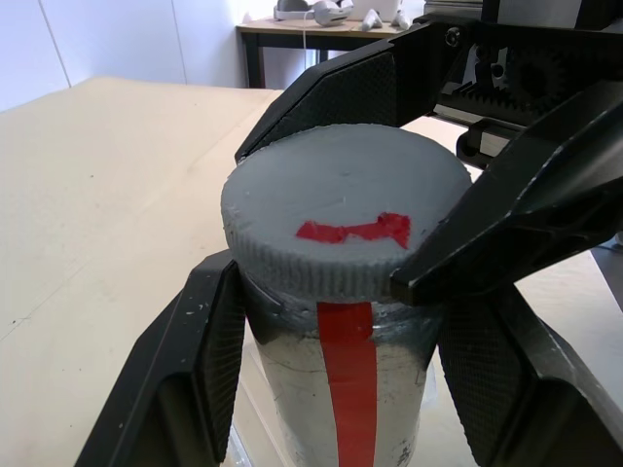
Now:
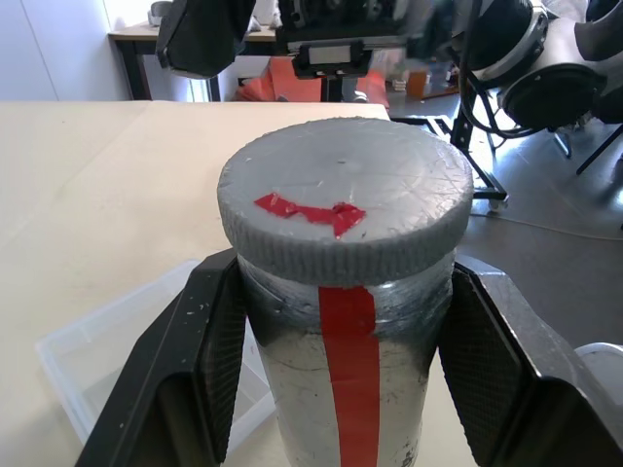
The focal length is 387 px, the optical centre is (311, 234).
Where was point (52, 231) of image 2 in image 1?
[179, 202]
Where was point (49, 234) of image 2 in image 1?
[177, 205]
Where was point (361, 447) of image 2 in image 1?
on the gripper
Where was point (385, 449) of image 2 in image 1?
on the gripper
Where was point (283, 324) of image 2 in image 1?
on the gripper
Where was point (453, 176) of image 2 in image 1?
moved
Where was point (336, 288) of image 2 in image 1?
on the gripper
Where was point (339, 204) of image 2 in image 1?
moved
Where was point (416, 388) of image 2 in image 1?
on the gripper
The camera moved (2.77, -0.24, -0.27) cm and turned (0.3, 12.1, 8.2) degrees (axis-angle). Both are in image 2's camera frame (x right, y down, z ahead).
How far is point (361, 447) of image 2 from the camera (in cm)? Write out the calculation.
Same point in image 1: it moves with the camera, so can't triangulate
Depth by eye ~ 8.6 cm
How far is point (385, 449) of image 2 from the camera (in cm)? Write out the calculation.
Same point in image 1: it moves with the camera, so can't triangulate
Depth by eye ~ 8.8 cm
